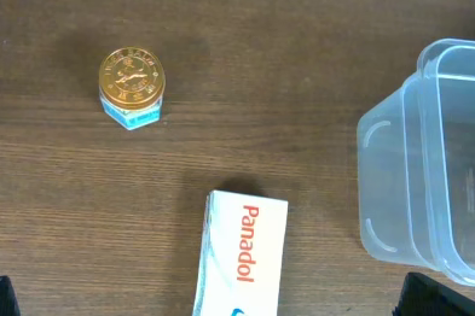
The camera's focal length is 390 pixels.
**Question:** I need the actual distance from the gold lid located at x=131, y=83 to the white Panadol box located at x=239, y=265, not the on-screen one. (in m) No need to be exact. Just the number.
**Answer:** 0.13

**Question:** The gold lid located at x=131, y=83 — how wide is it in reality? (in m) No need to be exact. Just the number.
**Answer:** 0.04

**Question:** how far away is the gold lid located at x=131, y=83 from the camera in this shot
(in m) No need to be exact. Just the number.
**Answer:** 0.24

